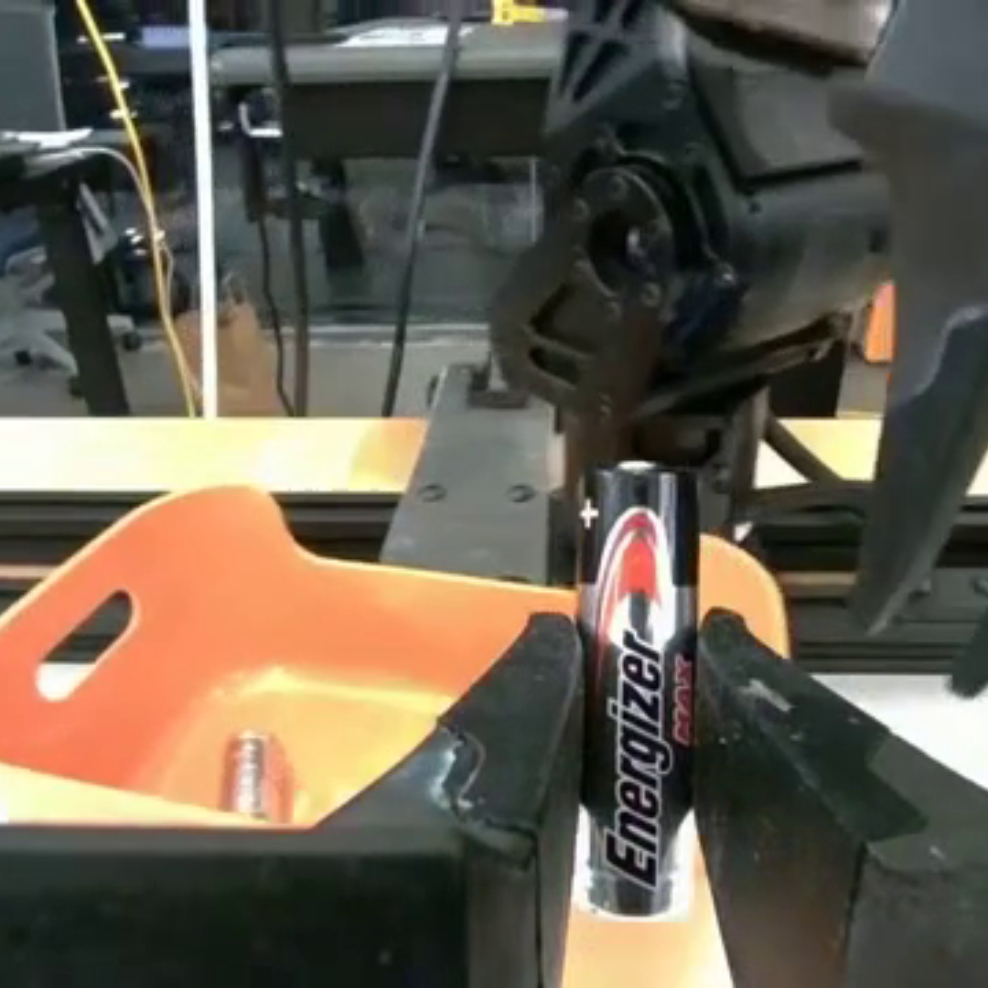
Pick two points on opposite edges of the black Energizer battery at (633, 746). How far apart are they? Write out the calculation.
True size ≈ 4.9 cm
Endpoints: (629, 915), (642, 463)
Size in the image = √((642 - 629)² + (915 - 463)²) = 452 px
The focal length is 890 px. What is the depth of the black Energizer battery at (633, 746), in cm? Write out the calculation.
Distance from the camera = focal length × true size / size in the image = 890 × 4.9 / 452 = 9.6 cm
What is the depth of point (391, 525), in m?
0.28
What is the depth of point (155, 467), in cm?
37.2
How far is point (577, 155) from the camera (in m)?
0.20
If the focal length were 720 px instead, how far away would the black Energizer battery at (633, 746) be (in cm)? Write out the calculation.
Distance from the camera = focal length × true size / size in the image = 720 × 4.9 / 452 = 7.8 cm
